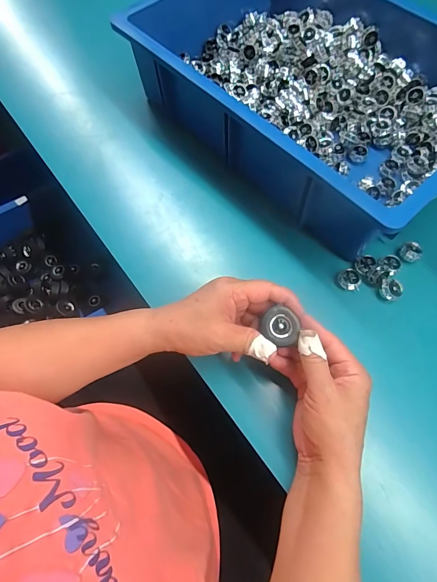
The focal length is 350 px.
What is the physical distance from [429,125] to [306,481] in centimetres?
49.1

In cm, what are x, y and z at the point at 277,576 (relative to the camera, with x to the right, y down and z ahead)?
(4.8, 23.1, 28.2)

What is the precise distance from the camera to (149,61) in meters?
0.470

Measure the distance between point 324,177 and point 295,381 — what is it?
207 mm

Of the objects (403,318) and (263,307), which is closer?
(263,307)

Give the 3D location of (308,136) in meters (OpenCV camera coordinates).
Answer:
(0.117, -0.200, 0.458)

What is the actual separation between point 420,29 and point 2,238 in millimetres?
788

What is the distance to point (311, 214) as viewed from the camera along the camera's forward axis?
0.407 metres

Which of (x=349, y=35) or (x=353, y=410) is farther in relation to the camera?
(x=349, y=35)

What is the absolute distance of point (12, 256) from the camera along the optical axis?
2.352 ft

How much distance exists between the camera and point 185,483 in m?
0.413

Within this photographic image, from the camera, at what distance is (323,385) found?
0.296 m

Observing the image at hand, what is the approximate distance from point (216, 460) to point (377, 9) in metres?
0.709

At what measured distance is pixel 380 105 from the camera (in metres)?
0.506

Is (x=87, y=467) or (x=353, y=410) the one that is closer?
(x=87, y=467)

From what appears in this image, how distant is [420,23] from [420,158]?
0.680 ft

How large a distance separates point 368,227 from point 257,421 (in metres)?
0.232

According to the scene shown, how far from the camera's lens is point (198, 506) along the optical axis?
1.288ft

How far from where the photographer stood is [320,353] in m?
0.313

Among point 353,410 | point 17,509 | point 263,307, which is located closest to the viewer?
point 17,509

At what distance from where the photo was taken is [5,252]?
2.329ft

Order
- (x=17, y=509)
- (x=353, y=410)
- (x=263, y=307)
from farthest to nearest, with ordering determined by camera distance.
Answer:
(x=263, y=307), (x=353, y=410), (x=17, y=509)

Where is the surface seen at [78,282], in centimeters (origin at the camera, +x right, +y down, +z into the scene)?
(-27.3, -1.5, 69.1)
